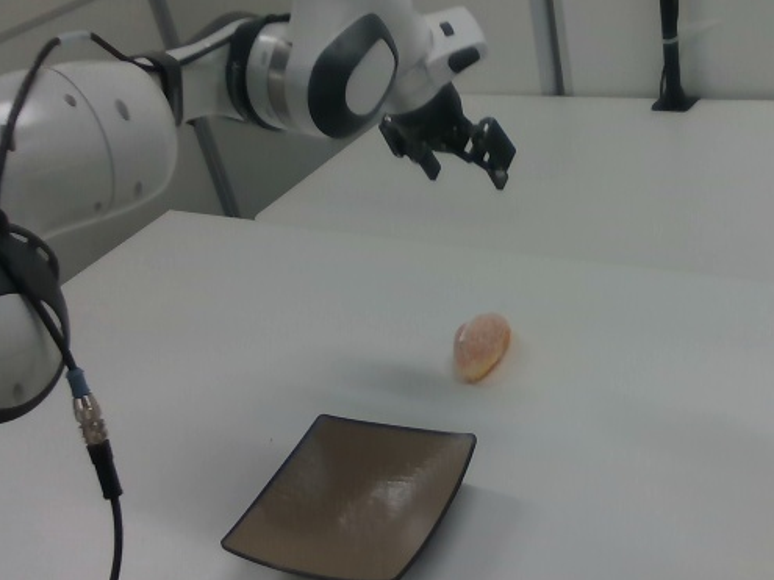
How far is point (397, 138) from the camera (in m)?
1.07
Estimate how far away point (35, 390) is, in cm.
56.4
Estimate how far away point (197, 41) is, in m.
0.86
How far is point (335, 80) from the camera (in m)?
0.81
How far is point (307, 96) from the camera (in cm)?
81.0
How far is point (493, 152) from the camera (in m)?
1.00
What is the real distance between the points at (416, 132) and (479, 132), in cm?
6.5
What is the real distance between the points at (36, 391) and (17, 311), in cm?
5.3
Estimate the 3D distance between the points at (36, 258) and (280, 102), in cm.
30.9
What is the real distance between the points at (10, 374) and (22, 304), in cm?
4.1
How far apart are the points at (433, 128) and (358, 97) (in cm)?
15.9
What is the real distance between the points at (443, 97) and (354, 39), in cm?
16.3
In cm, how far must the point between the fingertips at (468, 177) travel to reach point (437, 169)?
4.4
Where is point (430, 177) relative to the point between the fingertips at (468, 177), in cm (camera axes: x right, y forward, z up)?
-4.4, 1.3, 0.2
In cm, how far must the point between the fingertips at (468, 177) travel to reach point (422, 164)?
5.4
